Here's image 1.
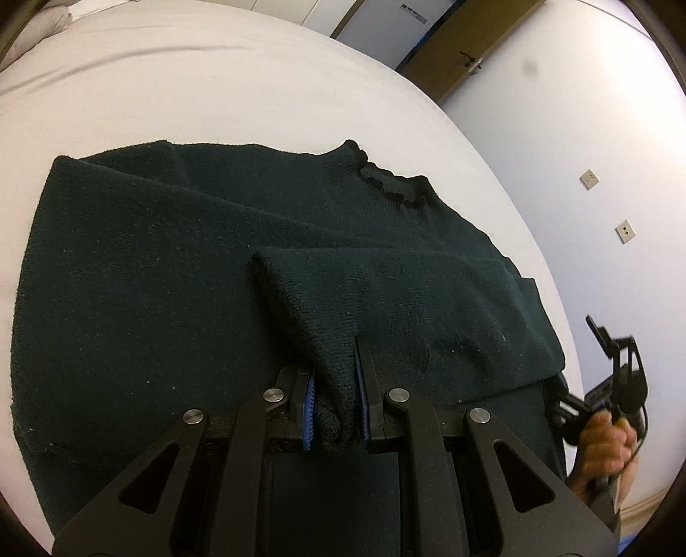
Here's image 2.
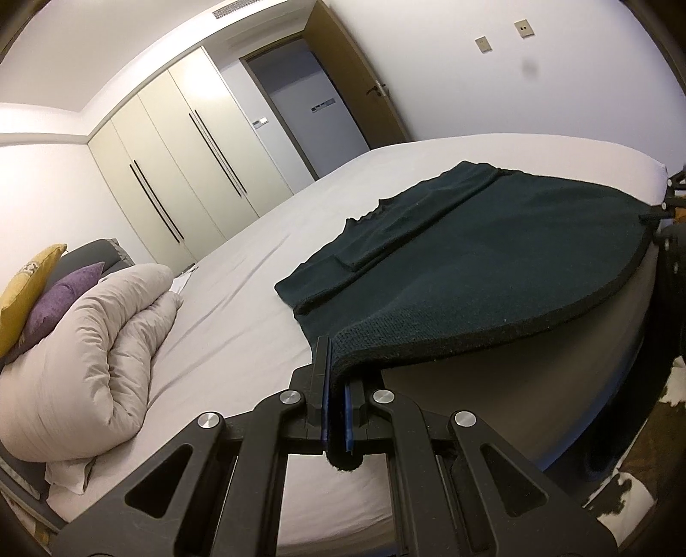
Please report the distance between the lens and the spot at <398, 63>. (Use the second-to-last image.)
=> The scene depth at the spot at <398, 63> is 186.3 centimeters.
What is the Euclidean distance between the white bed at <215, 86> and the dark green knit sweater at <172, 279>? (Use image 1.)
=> Straight-line distance, the white bed at <215, 86> to the dark green knit sweater at <172, 279>: 21.8 centimeters.
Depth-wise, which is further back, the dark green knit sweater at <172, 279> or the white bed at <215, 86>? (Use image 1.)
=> Measured from the camera, the farther of the dark green knit sweater at <172, 279> and the white bed at <215, 86> is the white bed.
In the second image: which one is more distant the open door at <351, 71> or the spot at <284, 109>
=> Between the spot at <284, 109> and the open door at <351, 71>, the one that lies farther from the camera is the spot at <284, 109>.
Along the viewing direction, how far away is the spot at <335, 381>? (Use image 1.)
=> The spot at <335, 381> lies at roughly 10.2 centimeters from the camera.
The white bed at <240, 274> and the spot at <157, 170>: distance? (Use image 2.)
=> distance from the white bed at <240, 274> to the spot at <157, 170> is roughly 170.2 centimeters
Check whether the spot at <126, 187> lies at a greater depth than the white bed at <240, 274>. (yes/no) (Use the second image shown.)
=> yes
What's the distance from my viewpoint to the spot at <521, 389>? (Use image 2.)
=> The picture puts the spot at <521, 389> at a depth of 17.2 centimeters.
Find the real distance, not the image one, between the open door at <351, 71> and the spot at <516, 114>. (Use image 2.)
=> The estimated distance from the spot at <516, 114> to the open door at <351, 71> is 153.1 centimeters.
